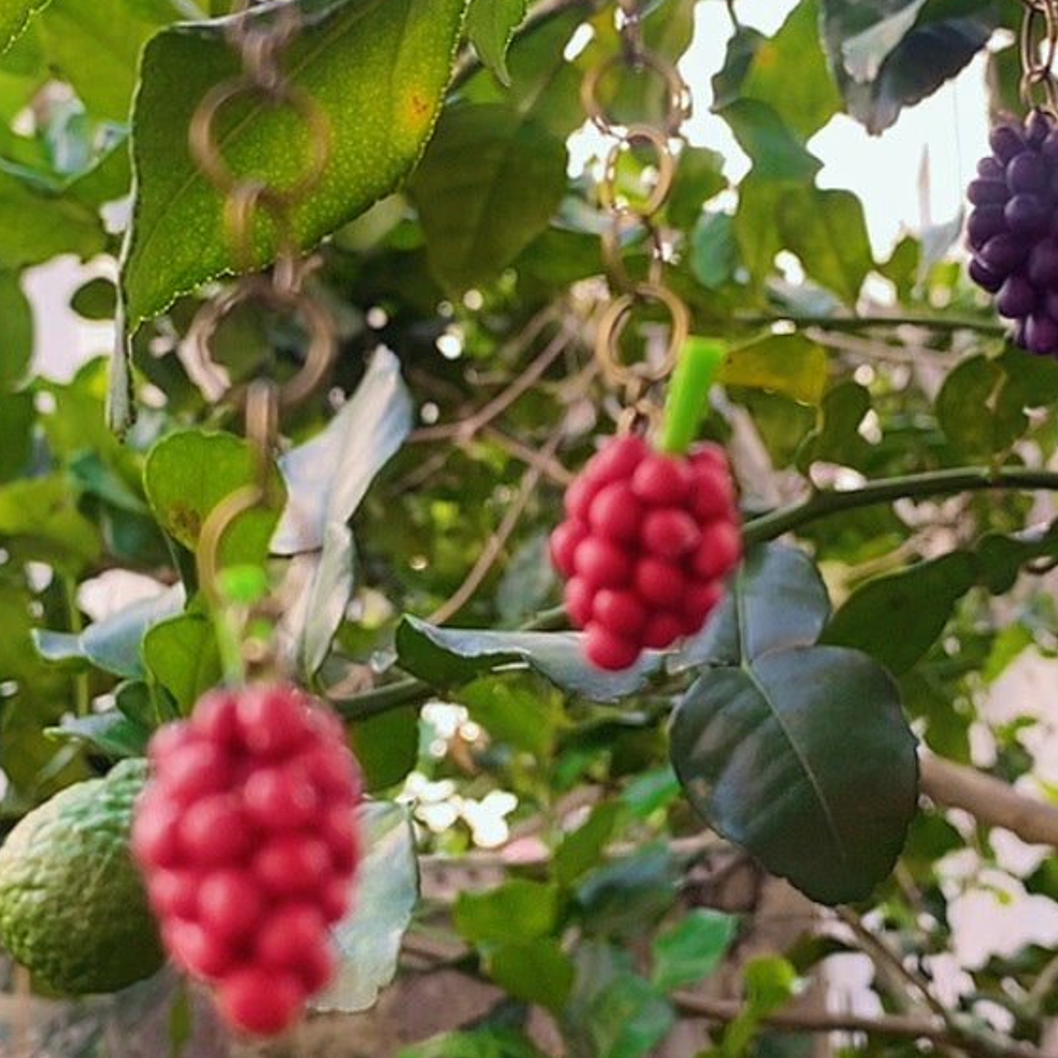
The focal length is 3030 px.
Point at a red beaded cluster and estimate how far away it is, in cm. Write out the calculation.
Pixel: (249, 848)
Endpoints: (249, 688), (253, 1036)
Apparent size = √((253 - 249)² + (1036 - 688)²) = 348 px
Physical size ≈ 2.2 cm
Depth = focal length · physical size / apparent size = 3030 · 2.2 / 348 = 19.2 cm
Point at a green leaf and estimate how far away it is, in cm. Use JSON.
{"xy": [266, 141], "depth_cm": 28.1}
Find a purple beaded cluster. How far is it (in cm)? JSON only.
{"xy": [1053, 236], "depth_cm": 32.7}
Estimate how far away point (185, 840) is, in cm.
19.3
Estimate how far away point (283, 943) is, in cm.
19.0
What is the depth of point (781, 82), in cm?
42.3
